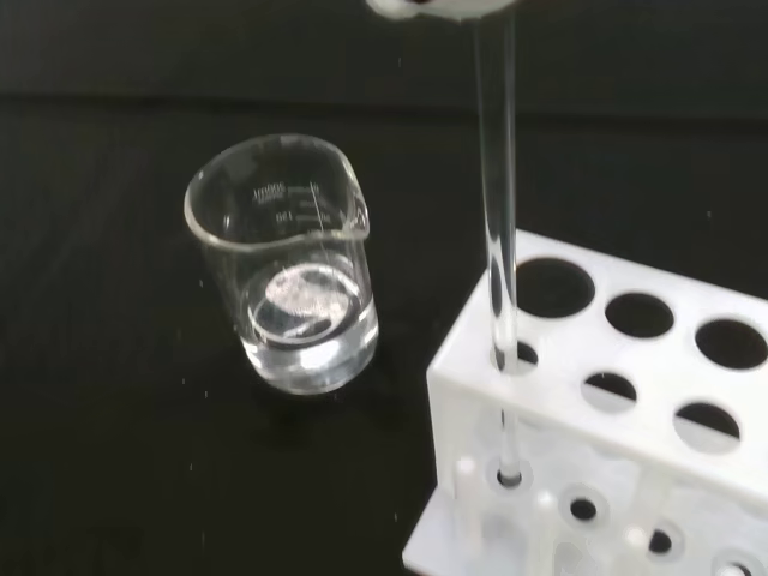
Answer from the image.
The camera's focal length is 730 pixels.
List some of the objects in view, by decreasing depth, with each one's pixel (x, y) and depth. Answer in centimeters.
- clear glass beaker: [280, 222]; 33.7 cm
- white plastic test tube rack: [635, 443]; 21.0 cm

